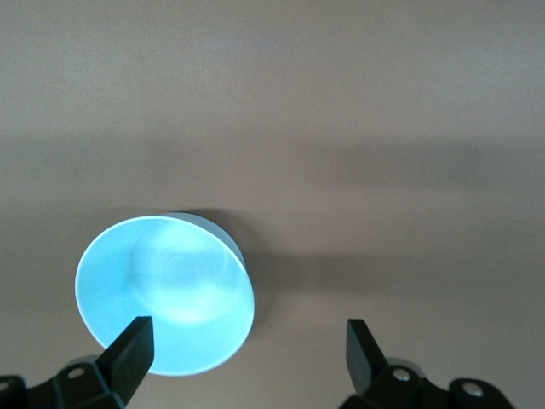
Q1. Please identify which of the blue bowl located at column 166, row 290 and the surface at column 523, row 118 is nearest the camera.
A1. surface at column 523, row 118

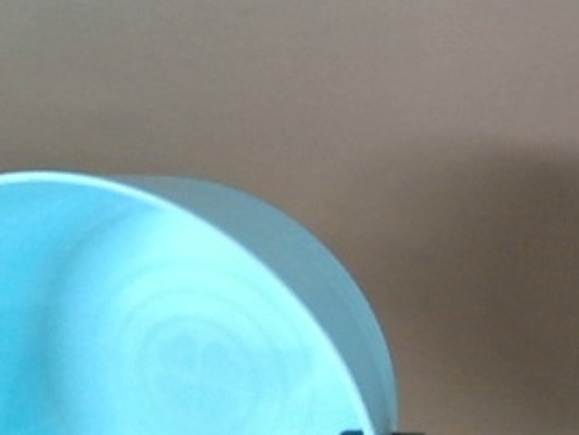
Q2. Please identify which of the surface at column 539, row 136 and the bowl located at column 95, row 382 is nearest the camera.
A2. bowl located at column 95, row 382

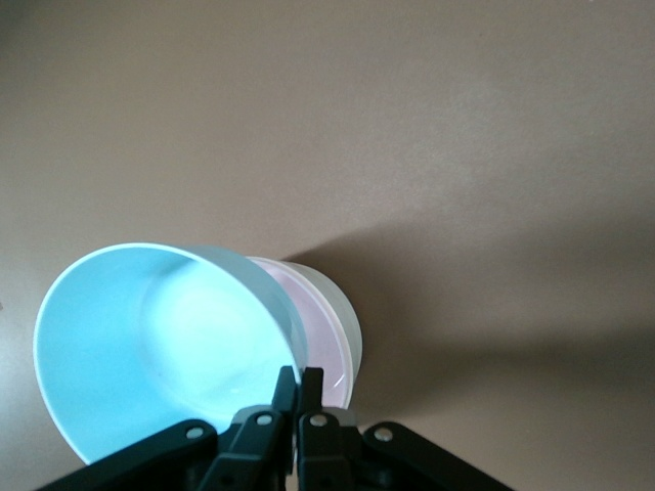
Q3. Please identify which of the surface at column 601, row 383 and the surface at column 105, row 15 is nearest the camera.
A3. surface at column 601, row 383

